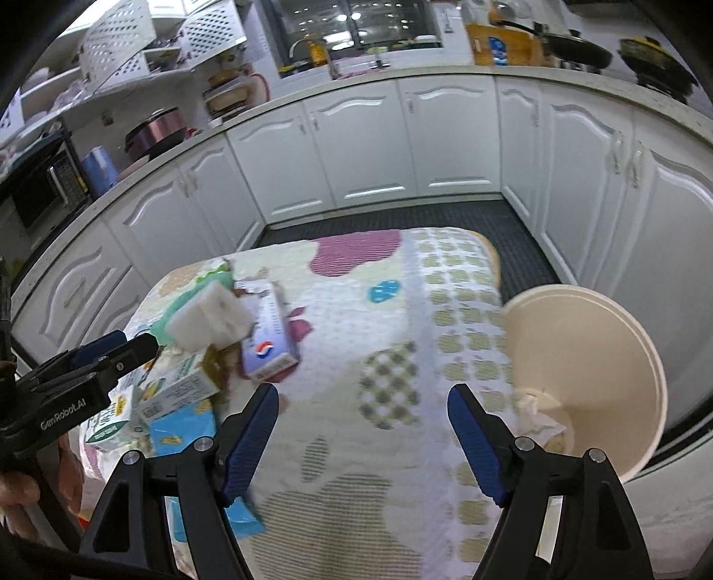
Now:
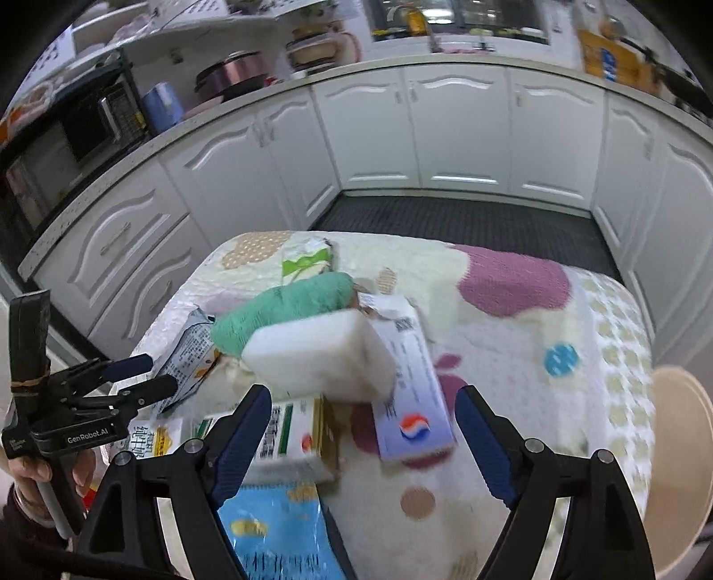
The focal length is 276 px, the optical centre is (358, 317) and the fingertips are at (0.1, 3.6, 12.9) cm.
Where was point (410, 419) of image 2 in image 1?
[261, 345]
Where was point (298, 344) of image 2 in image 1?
[188, 308]
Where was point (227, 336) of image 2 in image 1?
[159, 329]
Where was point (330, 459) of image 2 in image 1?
[218, 381]
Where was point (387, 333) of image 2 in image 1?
[252, 301]
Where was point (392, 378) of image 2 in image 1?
[251, 323]
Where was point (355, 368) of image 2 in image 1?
[219, 315]
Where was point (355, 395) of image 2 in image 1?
[228, 337]
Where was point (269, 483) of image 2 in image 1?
[183, 405]
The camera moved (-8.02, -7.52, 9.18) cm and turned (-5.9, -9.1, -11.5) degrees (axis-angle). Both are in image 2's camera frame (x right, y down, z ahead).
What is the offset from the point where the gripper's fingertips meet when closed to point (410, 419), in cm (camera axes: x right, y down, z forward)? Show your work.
Match in image 1: (261, 345)
Lens distortion: small
With the camera's turn undone = (261, 345) rotated by (5.9, 9.1, 11.5) degrees = (307, 301)
Disparity in y = 301 - 419 = -118 px
Pixels from centre = 301 - 317 = -16 px
Depth = (focal length * move down - pixels from centre * move ahead) / disparity = (276 * (-7.52) - (-16) * 9.18) / (-118) = (-2075.52 - (-146.88)) / (-118) = -1928.64 / (-118) = 16.3 cm
Right of the camera ≈ 3.3 cm
Down from the camera ≈ 6.5 cm
Offset = (right, down, depth) - fingertips = (3.3, 6.5, 16.3) - (0.1, 3.6, 12.9) = (3.2, 2.9, 3.4) cm
Between the fingers? no
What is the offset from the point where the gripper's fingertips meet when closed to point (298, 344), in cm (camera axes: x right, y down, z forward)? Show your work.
Match in image 1: (188, 308)
Lens distortion: too large to triangulate
Depth by eye ≈ 14.7 cm
Right of the camera = (x - centre x) * depth / focal length = (298 - 358) * 14.7 / 276 = -3.2 cm
Down from the camera = (y - centre y) * depth / focal length = (344 - 317) * 14.7 / 276 = 1.4 cm
Offset = (right, down, depth) - fingertips = (-3.2, 1.4, 14.7) - (0.1, 3.6, 12.9) = (-3.3, -2.2, 1.8) cm
Between the fingers? no
